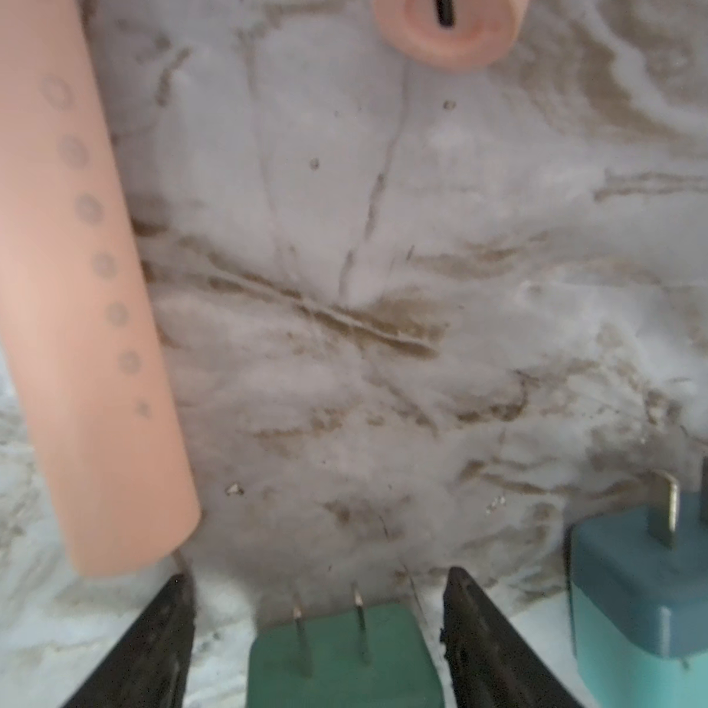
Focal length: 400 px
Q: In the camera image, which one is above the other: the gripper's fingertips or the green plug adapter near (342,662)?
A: The gripper's fingertips appear above the green plug adapter near (342,662) in the camera image.
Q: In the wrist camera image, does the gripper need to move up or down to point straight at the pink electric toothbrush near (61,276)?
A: Seen from the hand camera, aiming at the pink electric toothbrush near (61,276) calls for a shift up.
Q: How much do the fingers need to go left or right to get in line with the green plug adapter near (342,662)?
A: The TCP must translate sideways to align with the green plug adapter near (342,662), by 0.6 centimetres to the right.
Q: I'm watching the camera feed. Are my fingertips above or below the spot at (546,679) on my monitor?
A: The fingertips appear above the spot at (546,679) in the image.
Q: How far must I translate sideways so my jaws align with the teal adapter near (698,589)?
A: With respect to the gripper tips, the lateral displacement of the teal adapter near (698,589) is 7.6 centimetres to the right.
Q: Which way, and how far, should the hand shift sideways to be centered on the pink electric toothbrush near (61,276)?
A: Measured left/right from the fingertips, the pink electric toothbrush near (61,276) sits 3.8 centimetres to the left.
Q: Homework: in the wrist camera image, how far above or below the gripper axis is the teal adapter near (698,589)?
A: For the arm to point straight at the teal adapter near (698,589), its up/down shift in the gripper's own frame is 1.7 centimetres up.
